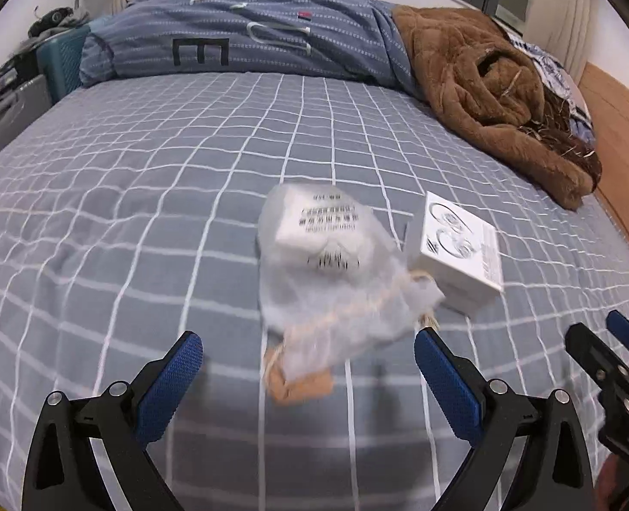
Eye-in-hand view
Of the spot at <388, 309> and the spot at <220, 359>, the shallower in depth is the spot at <220, 359>.
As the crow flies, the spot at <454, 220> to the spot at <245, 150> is 22.0 centimeters.
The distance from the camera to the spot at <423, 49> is 45.5 centimeters.
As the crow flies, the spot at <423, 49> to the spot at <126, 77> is 80.8 centimeters.
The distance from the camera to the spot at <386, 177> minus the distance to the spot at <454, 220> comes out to 9.8 centimeters.
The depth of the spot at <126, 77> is 48.8 centimeters.
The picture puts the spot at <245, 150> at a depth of 26.8 centimeters.
